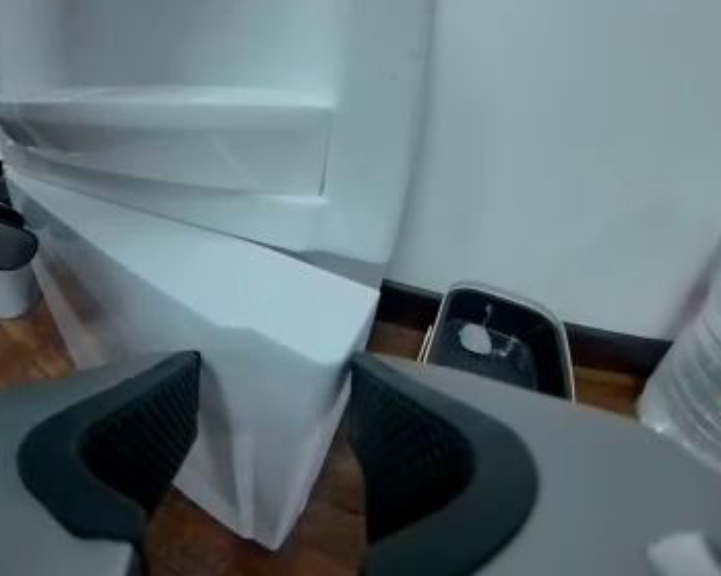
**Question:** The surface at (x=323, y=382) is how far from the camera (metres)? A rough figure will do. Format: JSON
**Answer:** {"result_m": 0.09}

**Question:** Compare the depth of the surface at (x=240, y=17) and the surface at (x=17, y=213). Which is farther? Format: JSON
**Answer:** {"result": "surface at (x=17, y=213)"}

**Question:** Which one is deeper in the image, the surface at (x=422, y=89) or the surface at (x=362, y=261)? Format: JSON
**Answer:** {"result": "surface at (x=362, y=261)"}

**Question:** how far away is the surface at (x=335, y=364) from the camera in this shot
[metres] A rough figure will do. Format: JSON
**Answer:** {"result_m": 0.08}

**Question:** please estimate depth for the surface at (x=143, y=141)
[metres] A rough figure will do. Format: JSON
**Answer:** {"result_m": 0.08}

